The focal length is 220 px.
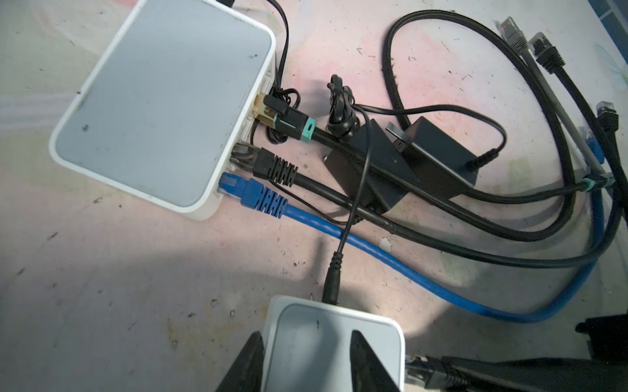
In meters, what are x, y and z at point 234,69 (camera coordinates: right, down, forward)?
(-0.037, -0.070, 0.113)

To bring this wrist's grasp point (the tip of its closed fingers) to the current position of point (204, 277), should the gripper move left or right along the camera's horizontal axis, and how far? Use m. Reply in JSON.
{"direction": "left", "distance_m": 0.053}

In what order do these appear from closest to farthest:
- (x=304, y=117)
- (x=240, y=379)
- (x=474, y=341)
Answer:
(x=240, y=379) → (x=304, y=117) → (x=474, y=341)

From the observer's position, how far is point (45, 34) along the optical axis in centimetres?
12.7

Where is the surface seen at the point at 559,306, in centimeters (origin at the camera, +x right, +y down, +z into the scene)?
(19.9, 6.7, 17.2)

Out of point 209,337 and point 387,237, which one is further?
point 387,237

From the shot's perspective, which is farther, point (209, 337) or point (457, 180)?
point (457, 180)

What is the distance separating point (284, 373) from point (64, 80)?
185mm

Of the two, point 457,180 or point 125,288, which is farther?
point 457,180

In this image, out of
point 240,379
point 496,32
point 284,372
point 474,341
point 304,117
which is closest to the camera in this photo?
point 240,379

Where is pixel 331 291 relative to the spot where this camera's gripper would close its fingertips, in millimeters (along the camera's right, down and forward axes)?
(15, -13, 21)

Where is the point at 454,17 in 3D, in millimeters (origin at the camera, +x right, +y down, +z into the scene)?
(163, -203, 242)

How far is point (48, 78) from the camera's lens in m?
0.121

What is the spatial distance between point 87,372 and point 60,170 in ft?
0.300

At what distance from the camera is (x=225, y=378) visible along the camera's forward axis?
6.9 centimetres

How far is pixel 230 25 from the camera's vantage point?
4.60 inches

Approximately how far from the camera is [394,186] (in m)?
0.133

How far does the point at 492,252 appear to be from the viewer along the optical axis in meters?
0.175

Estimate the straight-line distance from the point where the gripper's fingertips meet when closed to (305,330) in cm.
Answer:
0.7

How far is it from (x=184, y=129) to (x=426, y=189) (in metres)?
0.137

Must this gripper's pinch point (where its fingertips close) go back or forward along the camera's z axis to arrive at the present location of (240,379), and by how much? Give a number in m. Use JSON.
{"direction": "back", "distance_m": 0.026}

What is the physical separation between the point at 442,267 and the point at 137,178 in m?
0.190

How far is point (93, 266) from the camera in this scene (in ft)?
0.345

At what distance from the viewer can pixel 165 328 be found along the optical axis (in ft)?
0.349

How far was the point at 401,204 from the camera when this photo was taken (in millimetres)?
162

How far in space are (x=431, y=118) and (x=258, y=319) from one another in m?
0.207

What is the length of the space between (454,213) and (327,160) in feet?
0.286
